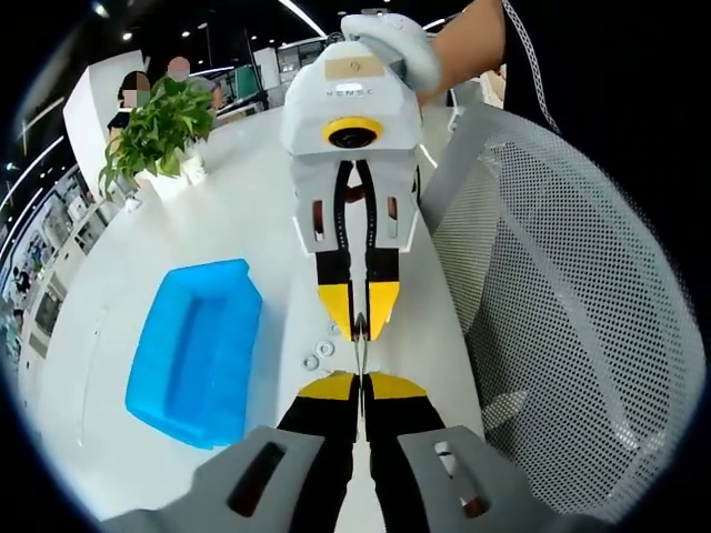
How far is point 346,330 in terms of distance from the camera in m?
0.159

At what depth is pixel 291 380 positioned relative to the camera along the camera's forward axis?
0.569 feet

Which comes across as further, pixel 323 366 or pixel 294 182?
pixel 323 366

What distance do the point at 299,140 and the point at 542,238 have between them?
0.203 m

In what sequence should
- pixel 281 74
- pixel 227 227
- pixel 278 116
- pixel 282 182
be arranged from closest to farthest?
pixel 227 227, pixel 282 182, pixel 278 116, pixel 281 74

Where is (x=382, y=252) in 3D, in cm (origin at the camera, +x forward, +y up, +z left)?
(14.8, 0.9, -1.5)

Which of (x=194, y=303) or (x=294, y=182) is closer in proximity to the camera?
(x=294, y=182)

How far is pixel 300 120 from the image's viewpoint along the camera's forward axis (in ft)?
0.273

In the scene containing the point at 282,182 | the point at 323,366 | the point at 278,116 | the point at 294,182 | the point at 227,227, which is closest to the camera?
the point at 294,182

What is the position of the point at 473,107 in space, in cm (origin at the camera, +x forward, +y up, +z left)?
(20.5, 19.0, -13.6)

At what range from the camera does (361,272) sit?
0.797 ft

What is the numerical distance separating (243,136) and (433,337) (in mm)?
1023

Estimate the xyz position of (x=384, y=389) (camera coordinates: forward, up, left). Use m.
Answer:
(0.088, -0.051, -0.011)

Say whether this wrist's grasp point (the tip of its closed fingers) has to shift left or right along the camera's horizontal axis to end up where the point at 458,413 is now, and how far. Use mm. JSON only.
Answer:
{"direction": "right", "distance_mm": 72}

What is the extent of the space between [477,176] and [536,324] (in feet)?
0.598

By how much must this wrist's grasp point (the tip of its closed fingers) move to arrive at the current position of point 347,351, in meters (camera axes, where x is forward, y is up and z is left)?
(0.072, -0.012, 0.013)

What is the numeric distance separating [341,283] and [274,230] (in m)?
0.197

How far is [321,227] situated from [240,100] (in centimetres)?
171.9

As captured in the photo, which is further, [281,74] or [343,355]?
[281,74]

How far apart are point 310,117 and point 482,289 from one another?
22.5 centimetres

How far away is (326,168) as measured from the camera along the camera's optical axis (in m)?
0.139

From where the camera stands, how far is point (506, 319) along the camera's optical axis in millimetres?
183

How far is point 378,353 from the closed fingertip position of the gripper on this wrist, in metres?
0.070

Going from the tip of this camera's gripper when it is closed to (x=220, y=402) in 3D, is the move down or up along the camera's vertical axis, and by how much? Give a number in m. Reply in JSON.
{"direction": "down", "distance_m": 0.038}

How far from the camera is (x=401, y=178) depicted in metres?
0.140

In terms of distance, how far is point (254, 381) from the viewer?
17.3 cm

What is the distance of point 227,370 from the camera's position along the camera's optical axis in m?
0.146
